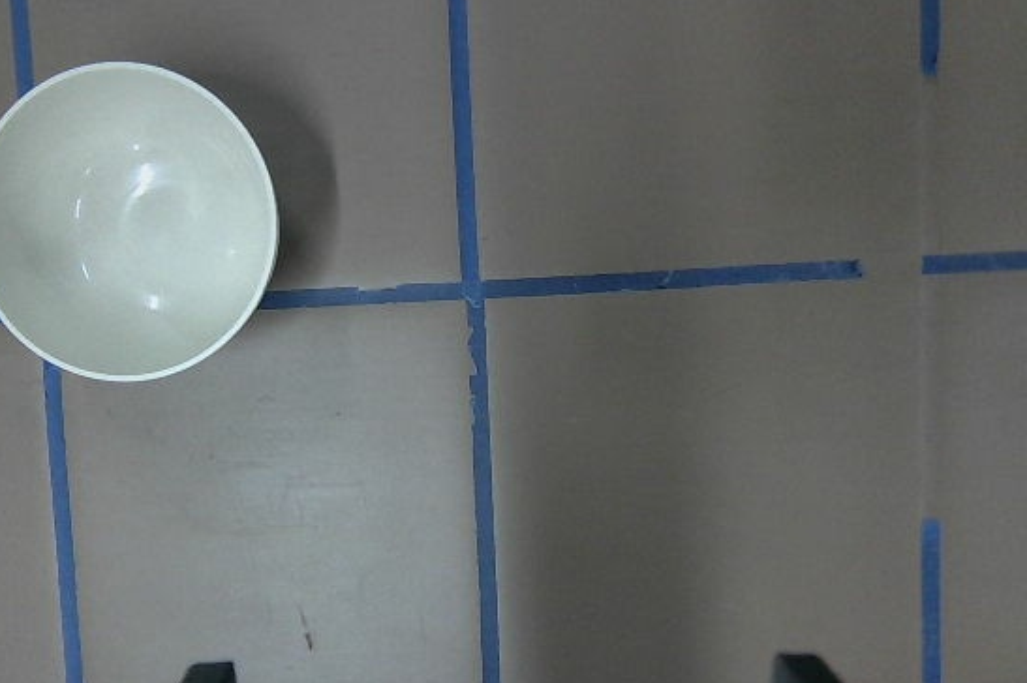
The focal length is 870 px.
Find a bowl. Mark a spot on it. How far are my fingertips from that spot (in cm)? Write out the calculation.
Where the fingertips would meet: at (498, 674), depth ≈ 16.0 cm
Bowl: at (122, 201), depth ≈ 47.3 cm
Forward = object depth − fingertip depth = 47.3 − 16.0 = 31.3 cm
Right of the fingertips ≈ -18.2 cm
Down from the fingertips ≈ -14.4 cm
Total distance = √(forward² + right² + down²) = √(31.3² + (-18.2)² + (-14.4)²) = 39.0 cm
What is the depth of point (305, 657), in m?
0.495
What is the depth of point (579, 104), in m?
0.459
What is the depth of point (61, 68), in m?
0.474
